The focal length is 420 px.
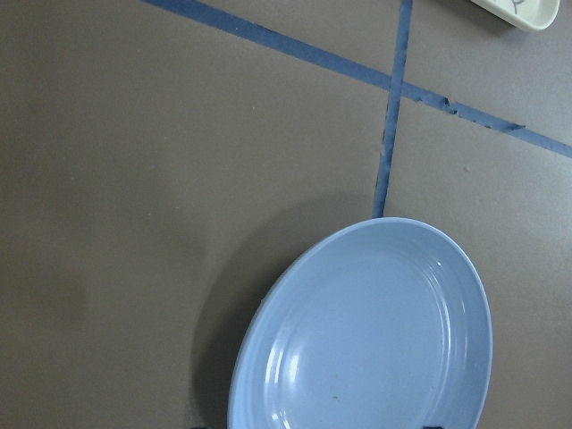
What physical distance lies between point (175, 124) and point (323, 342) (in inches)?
5.99

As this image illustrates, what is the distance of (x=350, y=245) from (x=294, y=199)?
42 millimetres

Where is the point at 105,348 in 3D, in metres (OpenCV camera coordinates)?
(-0.086, 0.063, 0.198)

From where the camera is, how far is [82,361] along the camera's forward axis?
7.62 inches

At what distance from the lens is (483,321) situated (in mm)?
299

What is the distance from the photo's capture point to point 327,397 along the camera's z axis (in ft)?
0.842

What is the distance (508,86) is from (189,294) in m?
0.290

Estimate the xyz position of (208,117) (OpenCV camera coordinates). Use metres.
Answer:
(-0.040, -0.051, 0.215)

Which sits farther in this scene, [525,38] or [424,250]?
[525,38]

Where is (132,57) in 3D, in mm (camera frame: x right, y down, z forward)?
(-72, -75, 195)

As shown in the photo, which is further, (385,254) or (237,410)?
(385,254)

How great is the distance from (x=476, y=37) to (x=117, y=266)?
292 millimetres

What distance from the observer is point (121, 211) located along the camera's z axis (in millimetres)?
197

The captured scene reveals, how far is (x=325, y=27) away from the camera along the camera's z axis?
24.4 centimetres

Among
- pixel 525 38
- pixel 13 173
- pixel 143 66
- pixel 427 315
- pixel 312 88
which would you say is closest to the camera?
pixel 13 173

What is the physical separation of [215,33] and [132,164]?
0.262ft

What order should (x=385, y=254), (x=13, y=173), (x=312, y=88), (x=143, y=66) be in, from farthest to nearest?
1. (x=385, y=254)
2. (x=312, y=88)
3. (x=143, y=66)
4. (x=13, y=173)

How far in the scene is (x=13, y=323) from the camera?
0.588ft

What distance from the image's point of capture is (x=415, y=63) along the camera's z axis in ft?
0.917

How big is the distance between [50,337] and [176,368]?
0.203 ft

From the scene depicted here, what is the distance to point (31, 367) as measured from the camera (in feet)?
0.602

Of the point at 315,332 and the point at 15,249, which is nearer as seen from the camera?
the point at 15,249

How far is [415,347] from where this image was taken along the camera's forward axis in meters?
0.292
